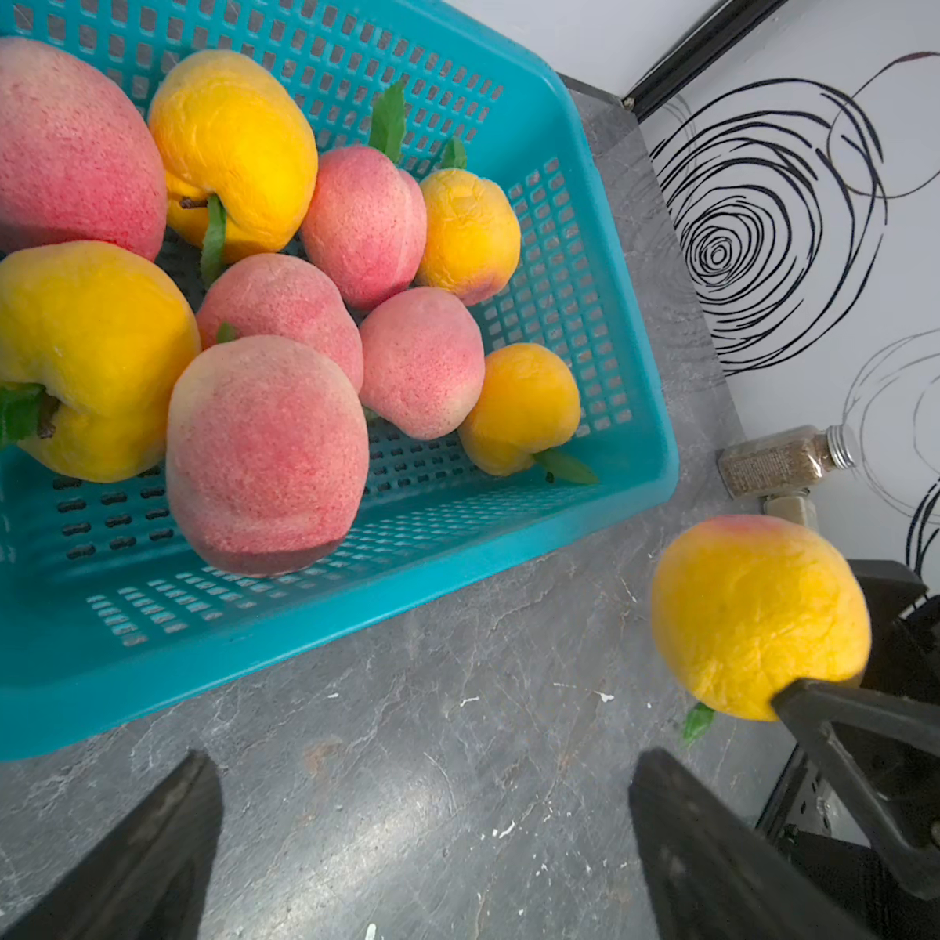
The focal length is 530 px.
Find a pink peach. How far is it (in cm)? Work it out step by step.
Position in the image: (275, 295)
Endpoints: (209, 291), (358, 332)
Apparent size = sqrt((358 - 209)^2 + (332 - 291)^2) = 155 px
Actual size: about 6.4 cm
Distance = focal length * actual size / apparent size = 530 * 6.4 / 155 = 21.9 cm
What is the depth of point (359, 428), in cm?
19.0
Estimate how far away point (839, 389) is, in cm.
62.9
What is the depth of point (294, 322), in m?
0.221
